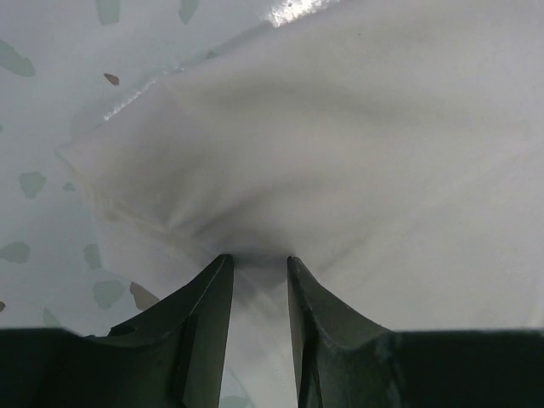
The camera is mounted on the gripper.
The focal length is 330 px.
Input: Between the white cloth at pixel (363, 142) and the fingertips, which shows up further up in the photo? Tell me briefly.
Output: The white cloth at pixel (363, 142) is further up in the photo.
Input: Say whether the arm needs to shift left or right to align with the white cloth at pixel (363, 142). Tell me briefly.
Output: Right, I think.
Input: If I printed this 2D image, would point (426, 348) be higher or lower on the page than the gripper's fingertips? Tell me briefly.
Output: Point (426, 348) is lower in the 2D image.
